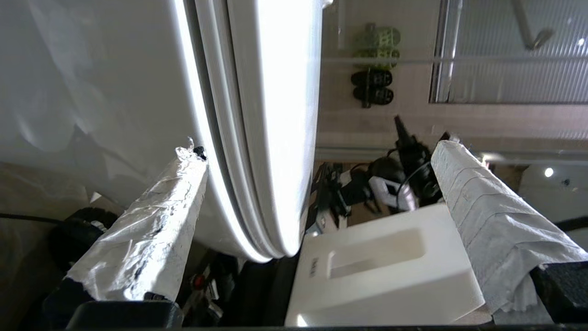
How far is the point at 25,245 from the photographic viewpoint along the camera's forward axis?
0.486 m

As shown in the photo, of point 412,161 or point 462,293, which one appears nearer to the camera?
point 462,293

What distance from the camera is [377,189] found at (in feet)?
2.189

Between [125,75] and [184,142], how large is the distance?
0.180 ft

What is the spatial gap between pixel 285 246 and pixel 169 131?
0.151 m

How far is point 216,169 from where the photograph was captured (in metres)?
0.208

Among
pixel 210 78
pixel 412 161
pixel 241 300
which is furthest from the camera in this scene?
pixel 412 161

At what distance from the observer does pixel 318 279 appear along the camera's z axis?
0.415 meters

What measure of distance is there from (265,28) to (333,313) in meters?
0.344

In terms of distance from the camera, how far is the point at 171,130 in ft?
0.655

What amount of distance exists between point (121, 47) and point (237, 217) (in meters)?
0.142

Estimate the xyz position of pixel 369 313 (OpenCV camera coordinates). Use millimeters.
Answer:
(95, 183, 372)

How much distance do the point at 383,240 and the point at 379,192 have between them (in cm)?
25.5

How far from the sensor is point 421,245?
385 mm

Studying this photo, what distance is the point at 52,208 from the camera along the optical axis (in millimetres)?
525

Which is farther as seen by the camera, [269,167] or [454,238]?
[454,238]

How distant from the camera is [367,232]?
0.457 m

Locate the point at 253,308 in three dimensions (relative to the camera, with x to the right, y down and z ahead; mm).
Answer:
(-63, 217, 459)

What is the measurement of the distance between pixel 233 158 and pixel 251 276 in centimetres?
37.4

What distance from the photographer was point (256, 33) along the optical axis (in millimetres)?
163

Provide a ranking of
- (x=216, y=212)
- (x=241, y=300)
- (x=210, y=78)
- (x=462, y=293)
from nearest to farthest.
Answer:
(x=210, y=78), (x=216, y=212), (x=462, y=293), (x=241, y=300)

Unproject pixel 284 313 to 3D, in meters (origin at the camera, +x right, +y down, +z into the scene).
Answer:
(-0.014, 0.198, 0.404)

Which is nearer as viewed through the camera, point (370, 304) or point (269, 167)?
point (269, 167)
